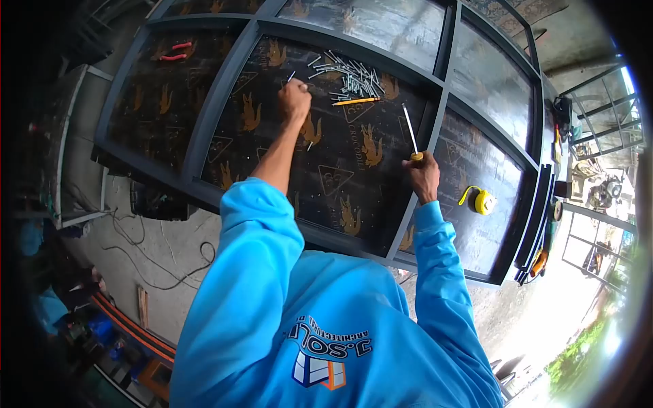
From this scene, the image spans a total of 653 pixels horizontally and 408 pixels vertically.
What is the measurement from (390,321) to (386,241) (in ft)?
1.006

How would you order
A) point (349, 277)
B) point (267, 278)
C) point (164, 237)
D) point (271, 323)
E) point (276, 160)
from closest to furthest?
point (271, 323) < point (267, 278) < point (276, 160) < point (349, 277) < point (164, 237)

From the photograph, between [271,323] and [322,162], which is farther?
[322,162]

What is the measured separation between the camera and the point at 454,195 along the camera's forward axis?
0.563 m

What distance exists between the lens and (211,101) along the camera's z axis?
430mm

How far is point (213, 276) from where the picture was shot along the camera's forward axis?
16.9cm

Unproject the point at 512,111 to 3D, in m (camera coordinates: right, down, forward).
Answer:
(0.719, -0.357, 0.543)

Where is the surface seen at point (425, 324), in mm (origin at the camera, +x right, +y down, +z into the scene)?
(170, 228, 309)

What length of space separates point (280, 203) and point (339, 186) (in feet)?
0.889

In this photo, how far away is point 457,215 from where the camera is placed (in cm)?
57.1

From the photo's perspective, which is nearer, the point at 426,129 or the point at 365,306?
the point at 365,306

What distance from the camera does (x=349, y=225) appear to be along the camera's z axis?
54.8cm

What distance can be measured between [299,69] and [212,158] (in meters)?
0.336

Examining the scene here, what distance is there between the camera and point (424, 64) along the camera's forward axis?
49.9 cm

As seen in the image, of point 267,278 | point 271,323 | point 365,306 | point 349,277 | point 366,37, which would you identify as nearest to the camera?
point 271,323

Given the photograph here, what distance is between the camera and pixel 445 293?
0.315 m

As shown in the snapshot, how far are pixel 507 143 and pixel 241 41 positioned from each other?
0.931m

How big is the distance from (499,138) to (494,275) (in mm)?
528

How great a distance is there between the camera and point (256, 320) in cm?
15.5

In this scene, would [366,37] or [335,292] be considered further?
[366,37]

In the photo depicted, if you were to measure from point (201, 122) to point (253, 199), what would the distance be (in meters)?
0.362

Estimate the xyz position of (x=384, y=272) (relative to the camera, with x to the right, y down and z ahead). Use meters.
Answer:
(0.118, 0.164, 0.449)

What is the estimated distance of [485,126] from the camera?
52.3 centimetres
